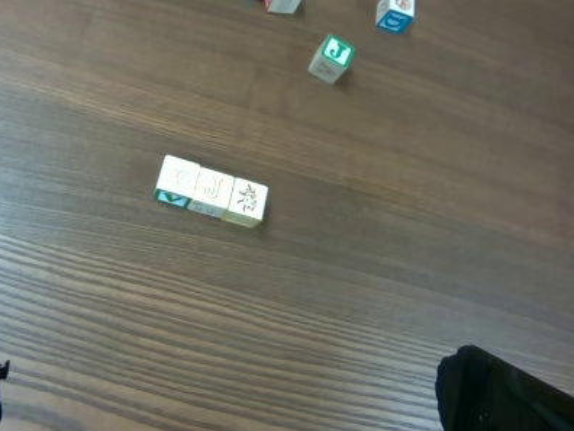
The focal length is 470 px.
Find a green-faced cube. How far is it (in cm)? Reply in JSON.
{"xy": [331, 63], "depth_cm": 45.9}
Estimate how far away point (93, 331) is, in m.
0.358
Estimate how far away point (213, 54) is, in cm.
45.8
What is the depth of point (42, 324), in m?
0.351
